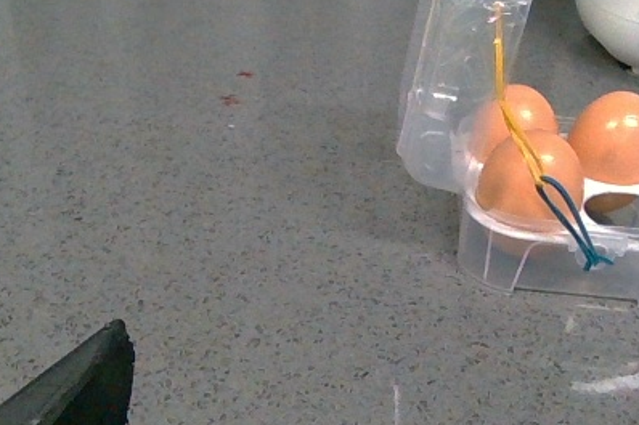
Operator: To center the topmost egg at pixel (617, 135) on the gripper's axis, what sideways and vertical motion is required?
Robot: The gripper should go 119 mm right and 46 mm down.
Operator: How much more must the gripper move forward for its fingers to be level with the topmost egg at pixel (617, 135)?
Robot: Roughly 190 mm.
